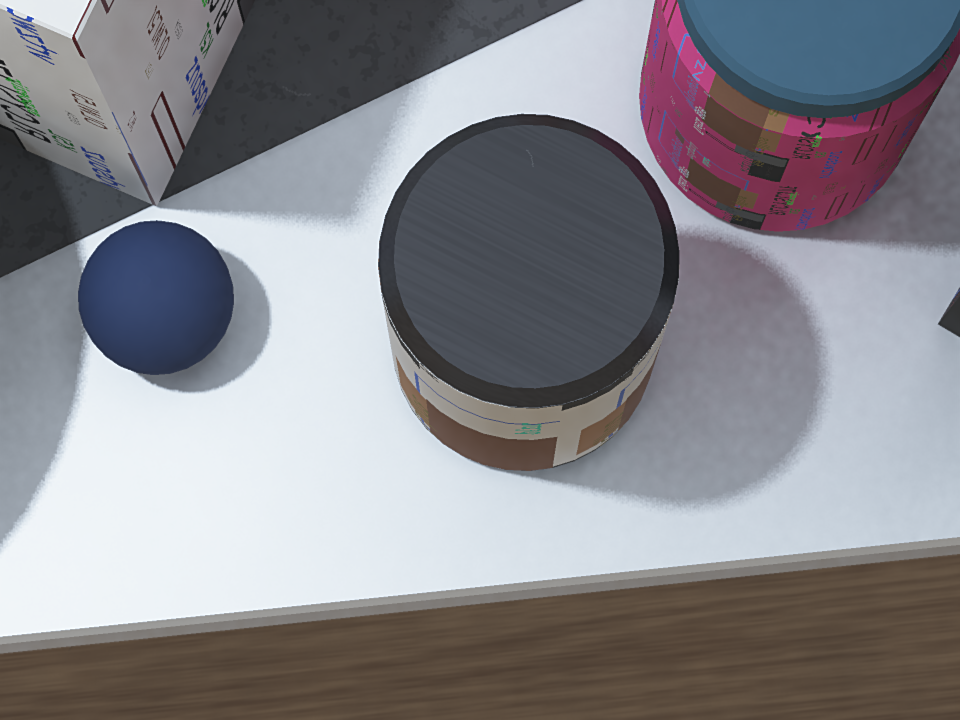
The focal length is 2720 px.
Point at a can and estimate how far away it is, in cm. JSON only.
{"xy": [527, 288], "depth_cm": 66.1}
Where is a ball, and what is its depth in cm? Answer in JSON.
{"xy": [155, 297], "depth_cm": 73.0}
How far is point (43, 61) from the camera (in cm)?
66.0
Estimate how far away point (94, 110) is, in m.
0.69
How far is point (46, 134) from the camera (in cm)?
74.5
